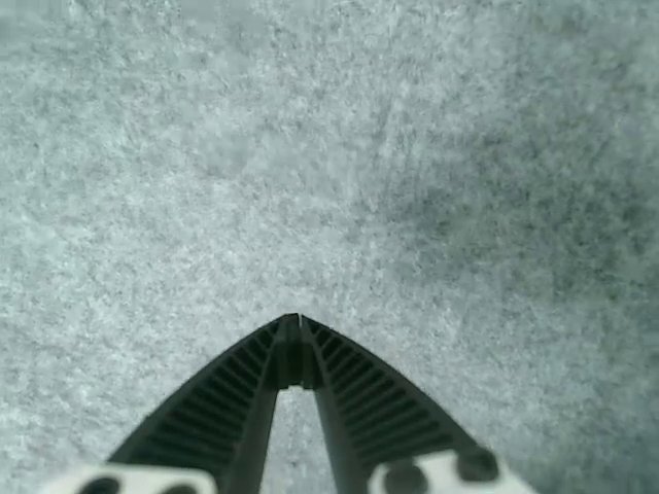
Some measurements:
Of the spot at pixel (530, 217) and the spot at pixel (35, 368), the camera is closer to the spot at pixel (530, 217).
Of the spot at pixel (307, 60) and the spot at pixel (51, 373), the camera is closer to the spot at pixel (307, 60).
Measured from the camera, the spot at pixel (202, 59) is 19 centimetres away.
